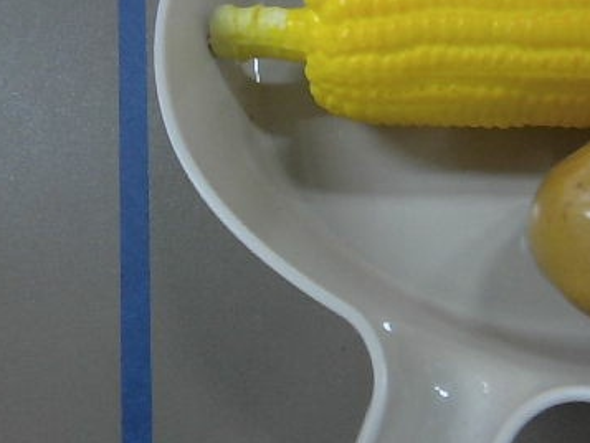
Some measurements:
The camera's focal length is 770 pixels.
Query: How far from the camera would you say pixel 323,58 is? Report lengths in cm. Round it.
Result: 20 centimetres or so.
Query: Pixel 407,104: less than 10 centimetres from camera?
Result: no
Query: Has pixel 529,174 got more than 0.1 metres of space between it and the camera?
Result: yes
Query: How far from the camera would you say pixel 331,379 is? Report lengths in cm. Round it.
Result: About 23 centimetres.
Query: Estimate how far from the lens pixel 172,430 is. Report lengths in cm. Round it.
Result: Around 24 centimetres.
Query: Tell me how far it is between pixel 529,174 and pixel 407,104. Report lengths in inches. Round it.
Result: Approximately 2 inches.
